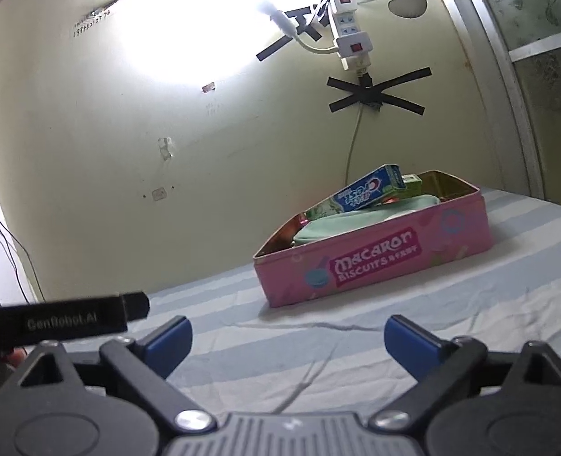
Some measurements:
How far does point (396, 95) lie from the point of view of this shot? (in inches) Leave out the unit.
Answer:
23.8
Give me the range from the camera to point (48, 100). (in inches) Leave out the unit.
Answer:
25.6
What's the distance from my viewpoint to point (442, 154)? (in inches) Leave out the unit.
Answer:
24.5
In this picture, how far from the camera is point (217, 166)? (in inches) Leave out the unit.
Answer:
26.2
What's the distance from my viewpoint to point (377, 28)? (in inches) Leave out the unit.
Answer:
22.5
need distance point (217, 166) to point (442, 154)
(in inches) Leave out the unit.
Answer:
18.7
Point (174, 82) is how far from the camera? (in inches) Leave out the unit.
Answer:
24.7
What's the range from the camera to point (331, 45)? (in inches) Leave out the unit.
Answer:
23.1
